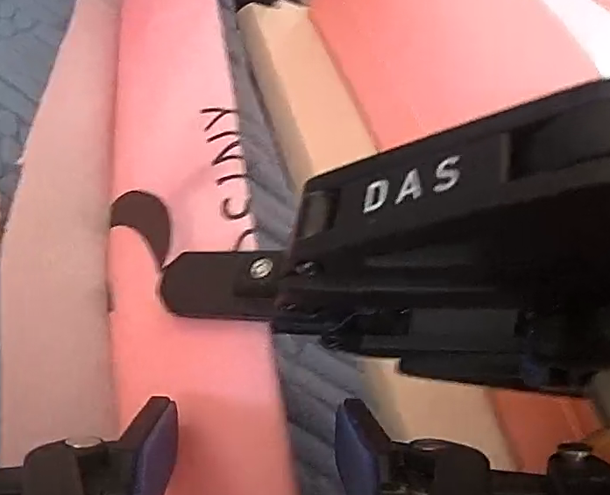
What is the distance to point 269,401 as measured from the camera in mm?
158

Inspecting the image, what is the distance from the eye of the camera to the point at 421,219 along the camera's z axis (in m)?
0.104

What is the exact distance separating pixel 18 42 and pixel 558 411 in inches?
11.13

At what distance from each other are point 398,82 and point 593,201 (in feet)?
0.910

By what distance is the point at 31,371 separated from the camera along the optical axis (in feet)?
0.613

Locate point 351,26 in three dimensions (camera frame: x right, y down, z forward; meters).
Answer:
(0.028, -0.130, 0.377)

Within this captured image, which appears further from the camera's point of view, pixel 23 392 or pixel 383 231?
pixel 23 392

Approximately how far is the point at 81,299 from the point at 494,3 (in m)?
0.239

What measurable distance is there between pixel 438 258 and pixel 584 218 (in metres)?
0.030

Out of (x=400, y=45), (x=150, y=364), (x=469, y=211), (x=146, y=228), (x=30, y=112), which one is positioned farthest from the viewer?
(x=400, y=45)

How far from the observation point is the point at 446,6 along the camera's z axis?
32.9cm

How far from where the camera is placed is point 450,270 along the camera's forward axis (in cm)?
11.7

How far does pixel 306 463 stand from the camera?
0.715 ft

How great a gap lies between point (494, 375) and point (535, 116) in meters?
0.093

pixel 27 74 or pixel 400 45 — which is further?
pixel 400 45

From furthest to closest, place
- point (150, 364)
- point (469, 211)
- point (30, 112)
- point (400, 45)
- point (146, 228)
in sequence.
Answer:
point (400, 45) > point (30, 112) > point (146, 228) > point (150, 364) > point (469, 211)

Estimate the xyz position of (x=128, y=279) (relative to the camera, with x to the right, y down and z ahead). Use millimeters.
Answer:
(-56, 10, 207)

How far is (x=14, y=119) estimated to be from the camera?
0.800ft

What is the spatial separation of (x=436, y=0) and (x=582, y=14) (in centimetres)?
22.7

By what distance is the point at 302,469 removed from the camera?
0.216 m

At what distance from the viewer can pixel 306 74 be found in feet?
1.205

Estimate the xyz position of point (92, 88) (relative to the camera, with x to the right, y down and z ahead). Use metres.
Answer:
(-0.091, -0.069, 0.273)
